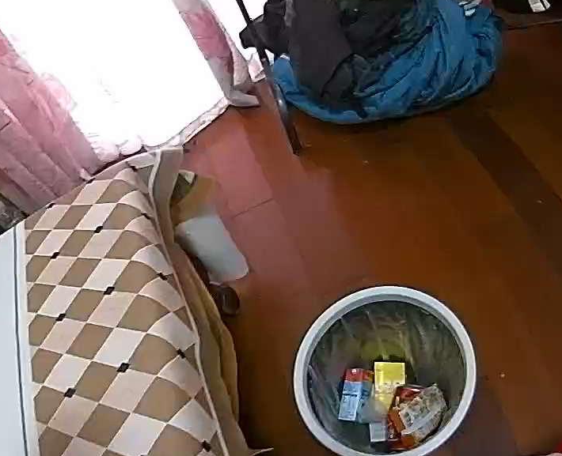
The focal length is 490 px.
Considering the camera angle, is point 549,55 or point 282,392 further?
point 549,55

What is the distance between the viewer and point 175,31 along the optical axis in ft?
3.914

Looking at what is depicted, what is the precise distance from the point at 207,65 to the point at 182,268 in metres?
0.781

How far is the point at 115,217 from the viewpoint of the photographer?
26.96 inches

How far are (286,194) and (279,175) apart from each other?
6.8cm

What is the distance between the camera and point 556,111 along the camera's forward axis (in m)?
1.122

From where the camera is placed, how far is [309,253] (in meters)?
1.085

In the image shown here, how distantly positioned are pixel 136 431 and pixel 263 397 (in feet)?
1.526

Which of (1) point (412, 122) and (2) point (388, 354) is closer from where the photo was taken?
(2) point (388, 354)

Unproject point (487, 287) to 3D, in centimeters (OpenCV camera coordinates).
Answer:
(41.8, 9.9, 92.0)

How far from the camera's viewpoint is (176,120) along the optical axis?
137.3 centimetres

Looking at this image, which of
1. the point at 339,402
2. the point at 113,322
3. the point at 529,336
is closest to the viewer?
the point at 113,322

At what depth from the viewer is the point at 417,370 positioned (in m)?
0.781

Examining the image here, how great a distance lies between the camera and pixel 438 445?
543mm

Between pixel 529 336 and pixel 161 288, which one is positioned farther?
pixel 529 336

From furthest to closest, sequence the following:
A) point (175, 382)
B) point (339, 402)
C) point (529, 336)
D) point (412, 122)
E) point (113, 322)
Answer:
point (412, 122), point (529, 336), point (339, 402), point (113, 322), point (175, 382)

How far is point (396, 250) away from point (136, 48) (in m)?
0.800

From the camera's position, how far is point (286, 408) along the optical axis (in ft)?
2.915

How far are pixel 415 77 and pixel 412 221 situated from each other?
0.344 m

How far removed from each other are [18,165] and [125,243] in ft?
2.354

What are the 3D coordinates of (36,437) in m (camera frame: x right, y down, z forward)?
(-0.299, 0.254, 0.506)

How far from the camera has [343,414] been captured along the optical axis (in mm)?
746

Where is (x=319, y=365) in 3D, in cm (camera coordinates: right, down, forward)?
(5.9, 19.6, 68.9)
